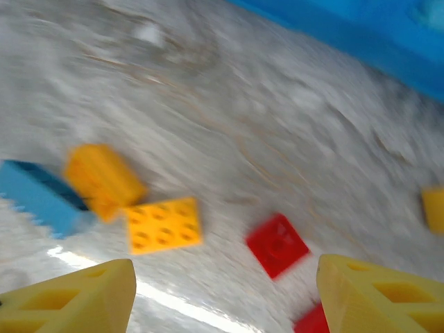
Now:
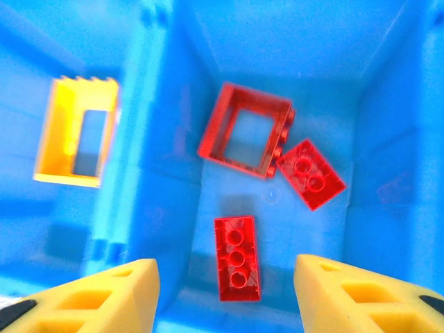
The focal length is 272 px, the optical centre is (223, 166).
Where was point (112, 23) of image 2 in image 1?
out of view
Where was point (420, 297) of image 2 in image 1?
on the gripper
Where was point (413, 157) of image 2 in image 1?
out of view
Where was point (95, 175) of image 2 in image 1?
out of view
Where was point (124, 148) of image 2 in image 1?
out of view
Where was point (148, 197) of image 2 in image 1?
out of view
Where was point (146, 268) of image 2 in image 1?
on the gripper
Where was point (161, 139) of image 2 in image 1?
out of view
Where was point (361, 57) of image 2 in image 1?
out of view
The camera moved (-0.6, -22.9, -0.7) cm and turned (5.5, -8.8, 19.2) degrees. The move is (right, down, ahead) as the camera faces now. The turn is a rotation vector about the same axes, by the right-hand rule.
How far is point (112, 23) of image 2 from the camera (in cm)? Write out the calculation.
In image 1: out of view, so can't triangulate
Depth by eye ≈ 20.0 cm
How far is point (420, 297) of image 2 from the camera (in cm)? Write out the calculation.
In image 1: it moves with the camera, so can't triangulate
Depth by eye ≈ 6.2 cm
